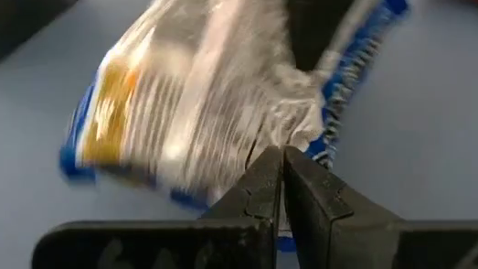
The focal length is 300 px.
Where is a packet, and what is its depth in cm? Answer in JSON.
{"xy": [200, 96], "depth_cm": 10.3}
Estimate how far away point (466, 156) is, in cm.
13.9
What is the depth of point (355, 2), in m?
0.113
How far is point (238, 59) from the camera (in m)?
0.108
